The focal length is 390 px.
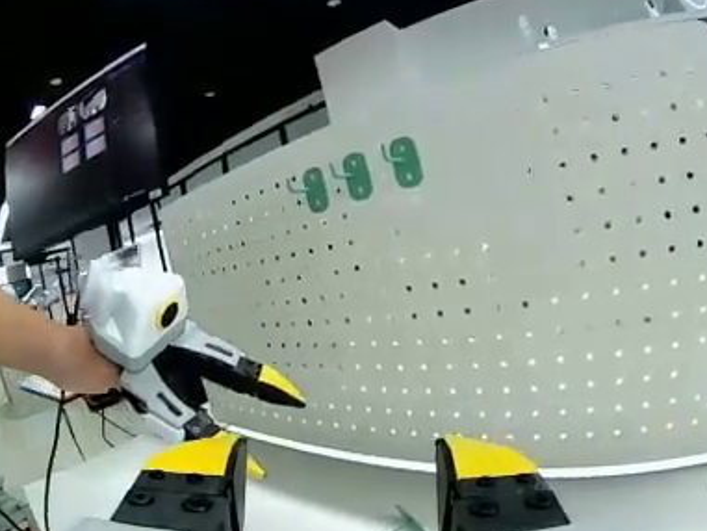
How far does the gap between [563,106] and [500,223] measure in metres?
0.107

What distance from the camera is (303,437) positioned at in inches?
18.75

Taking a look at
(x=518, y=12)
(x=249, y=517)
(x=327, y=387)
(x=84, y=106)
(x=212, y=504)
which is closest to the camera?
(x=212, y=504)

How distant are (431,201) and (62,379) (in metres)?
0.353

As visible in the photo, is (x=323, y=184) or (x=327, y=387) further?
(x=327, y=387)

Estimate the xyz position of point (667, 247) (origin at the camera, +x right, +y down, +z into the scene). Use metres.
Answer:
(0.237, -0.011, 0.227)

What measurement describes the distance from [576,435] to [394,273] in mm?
230

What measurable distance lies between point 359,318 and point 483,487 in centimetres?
31.5

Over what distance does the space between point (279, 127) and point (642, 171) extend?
162.37 inches

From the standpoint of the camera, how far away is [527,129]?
270 millimetres

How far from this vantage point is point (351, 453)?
1.429 feet

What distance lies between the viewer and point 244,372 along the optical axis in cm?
32.0

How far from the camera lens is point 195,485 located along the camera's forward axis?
0.257 feet

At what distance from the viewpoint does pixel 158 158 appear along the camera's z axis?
0.667 metres

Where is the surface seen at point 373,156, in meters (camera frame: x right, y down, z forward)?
(0.019, -0.098, 0.346)

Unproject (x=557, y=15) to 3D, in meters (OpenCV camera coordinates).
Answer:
(1.450, -1.718, 2.060)

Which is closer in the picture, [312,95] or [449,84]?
[449,84]

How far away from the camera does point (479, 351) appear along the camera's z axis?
328mm

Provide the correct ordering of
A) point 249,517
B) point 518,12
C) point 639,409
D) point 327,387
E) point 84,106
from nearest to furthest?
point 639,409, point 249,517, point 327,387, point 84,106, point 518,12

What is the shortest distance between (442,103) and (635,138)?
0.161 meters

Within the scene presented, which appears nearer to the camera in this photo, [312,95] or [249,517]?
[249,517]

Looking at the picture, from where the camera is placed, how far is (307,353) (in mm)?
441

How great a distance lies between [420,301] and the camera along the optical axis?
35.1 cm
